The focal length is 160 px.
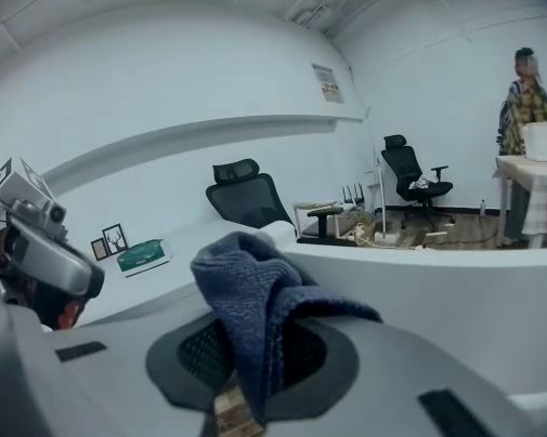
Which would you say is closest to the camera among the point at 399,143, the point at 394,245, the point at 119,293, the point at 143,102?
the point at 119,293

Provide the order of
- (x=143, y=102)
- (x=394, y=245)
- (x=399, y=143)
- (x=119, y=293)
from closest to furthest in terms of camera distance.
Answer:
1. (x=119, y=293)
2. (x=143, y=102)
3. (x=394, y=245)
4. (x=399, y=143)

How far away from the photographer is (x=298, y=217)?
4.440ft

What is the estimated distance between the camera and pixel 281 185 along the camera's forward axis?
5.160 ft

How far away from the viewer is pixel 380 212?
2.280 metres

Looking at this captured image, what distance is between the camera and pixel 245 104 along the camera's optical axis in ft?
3.882

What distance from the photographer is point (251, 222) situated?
1.107m

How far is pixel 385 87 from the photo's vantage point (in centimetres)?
166.8

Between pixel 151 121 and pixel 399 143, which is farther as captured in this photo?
pixel 399 143

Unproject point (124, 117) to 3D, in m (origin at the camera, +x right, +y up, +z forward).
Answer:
(-0.978, 0.687, 0.733)

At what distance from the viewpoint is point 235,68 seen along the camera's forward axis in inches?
43.59

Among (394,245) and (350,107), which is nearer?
(394,245)

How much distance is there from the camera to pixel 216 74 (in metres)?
1.031

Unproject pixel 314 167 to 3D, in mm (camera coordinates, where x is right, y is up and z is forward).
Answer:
(466, 578, 1789)

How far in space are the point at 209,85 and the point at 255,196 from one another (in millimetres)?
961

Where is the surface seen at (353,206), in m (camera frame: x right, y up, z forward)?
(0.893, 0.139, 1.744)

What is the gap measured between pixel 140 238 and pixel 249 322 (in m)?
1.311

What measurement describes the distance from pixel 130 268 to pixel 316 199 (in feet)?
5.754

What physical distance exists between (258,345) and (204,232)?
2.494 feet

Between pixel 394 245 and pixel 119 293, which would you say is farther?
pixel 394 245

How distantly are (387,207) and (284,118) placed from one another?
198.4cm

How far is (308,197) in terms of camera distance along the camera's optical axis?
1.757m

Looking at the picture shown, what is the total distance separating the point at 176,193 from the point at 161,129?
47.0cm
